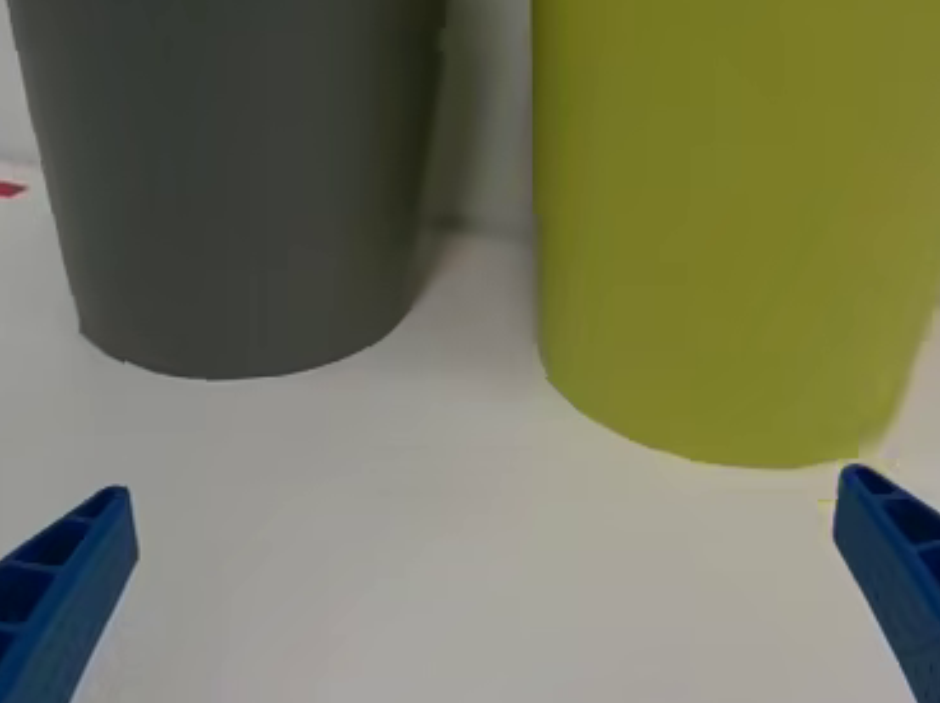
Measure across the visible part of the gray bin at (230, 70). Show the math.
Actual size ≈ 16.2 cm
Opposite edges: (25, 74), (434, 98)
Apparent size = √((434 - 25)² + (98 - 74)²) = 410 px
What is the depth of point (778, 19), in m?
0.305
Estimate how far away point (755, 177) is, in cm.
33.0
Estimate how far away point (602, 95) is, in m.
0.349
